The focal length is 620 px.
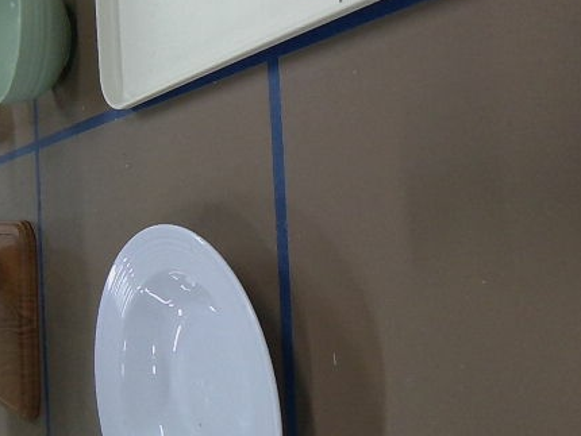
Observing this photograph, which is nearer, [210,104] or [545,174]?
[545,174]

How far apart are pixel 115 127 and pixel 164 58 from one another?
0.098 m

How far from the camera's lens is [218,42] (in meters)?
0.406

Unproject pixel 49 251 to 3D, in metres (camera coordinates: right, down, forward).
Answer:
(-0.247, 0.035, 0.652)

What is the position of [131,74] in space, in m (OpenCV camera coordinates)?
(-0.124, -0.112, 0.495)

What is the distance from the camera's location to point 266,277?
0.377 metres

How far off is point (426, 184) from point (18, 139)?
571mm

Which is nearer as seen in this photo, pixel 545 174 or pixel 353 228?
pixel 545 174

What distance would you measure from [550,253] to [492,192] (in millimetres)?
36

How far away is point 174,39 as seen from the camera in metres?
0.446

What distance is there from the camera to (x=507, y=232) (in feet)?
0.836

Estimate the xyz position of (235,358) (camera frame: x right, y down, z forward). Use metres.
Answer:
(-0.034, 0.087, 0.386)

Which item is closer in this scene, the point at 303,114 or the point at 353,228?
the point at 353,228

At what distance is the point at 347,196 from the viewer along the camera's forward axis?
1.064ft

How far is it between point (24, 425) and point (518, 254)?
0.656 metres

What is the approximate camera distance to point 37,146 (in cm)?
67.2

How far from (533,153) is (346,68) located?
4.55 inches

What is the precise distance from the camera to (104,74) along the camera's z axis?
1.674ft

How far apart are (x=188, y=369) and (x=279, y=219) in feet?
0.445

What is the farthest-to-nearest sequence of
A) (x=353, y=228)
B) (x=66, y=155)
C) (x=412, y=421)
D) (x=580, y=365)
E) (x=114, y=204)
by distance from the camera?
(x=66, y=155) → (x=114, y=204) → (x=353, y=228) → (x=412, y=421) → (x=580, y=365)

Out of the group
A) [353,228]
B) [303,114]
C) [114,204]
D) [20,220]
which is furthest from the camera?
[20,220]

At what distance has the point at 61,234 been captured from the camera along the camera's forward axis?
625mm

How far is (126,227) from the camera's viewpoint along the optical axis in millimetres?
518
